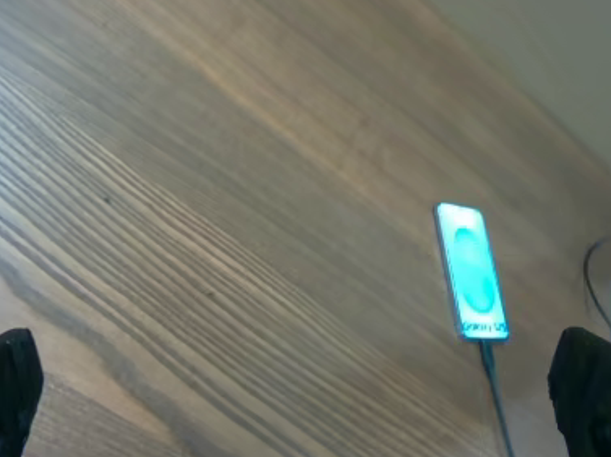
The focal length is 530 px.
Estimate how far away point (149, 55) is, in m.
0.461
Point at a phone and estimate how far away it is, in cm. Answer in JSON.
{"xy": [480, 315], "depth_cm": 53.5}
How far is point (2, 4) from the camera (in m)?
0.407
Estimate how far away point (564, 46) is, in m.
0.737
